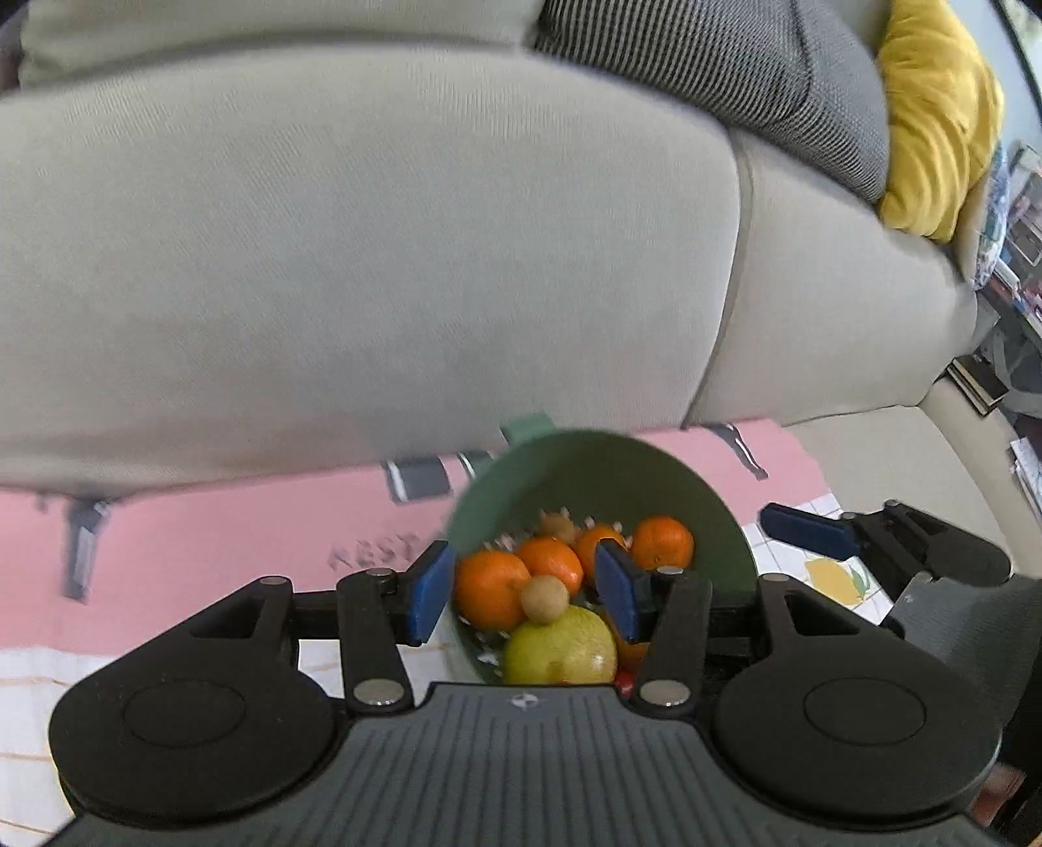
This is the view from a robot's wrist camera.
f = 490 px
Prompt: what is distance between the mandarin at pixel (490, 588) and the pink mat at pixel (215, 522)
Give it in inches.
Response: 7.4 inches

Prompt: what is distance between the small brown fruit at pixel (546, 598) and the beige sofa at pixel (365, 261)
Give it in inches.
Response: 8.4 inches

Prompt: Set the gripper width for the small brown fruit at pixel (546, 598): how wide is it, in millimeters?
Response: 24 millimeters

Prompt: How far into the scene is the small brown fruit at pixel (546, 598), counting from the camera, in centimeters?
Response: 23.4 centimeters

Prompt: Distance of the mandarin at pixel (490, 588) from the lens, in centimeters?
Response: 24.9 centimeters

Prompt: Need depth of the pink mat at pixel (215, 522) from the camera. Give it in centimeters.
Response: 26.5 centimeters

